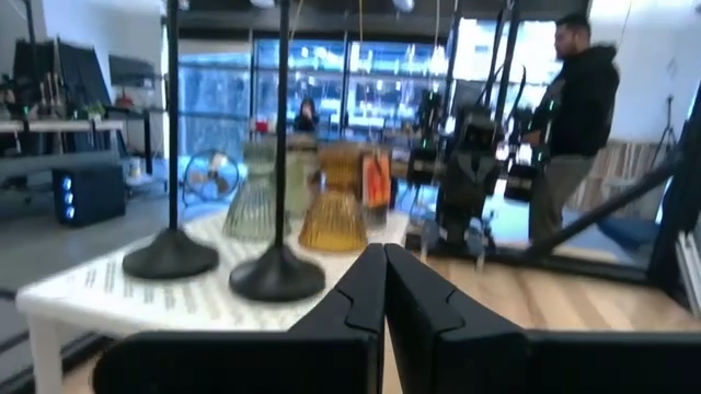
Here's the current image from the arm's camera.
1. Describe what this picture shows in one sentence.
A blurry view past a black gripper shows a white table with ribbed glass pieces and two black stands, in a large workspace with equipment, big windows and people in the background.
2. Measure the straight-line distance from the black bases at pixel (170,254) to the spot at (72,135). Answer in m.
approximately 3.96 m
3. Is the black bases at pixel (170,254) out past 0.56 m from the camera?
no
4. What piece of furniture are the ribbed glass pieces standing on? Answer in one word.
Table
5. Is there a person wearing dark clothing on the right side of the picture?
Yes, in a dark top.
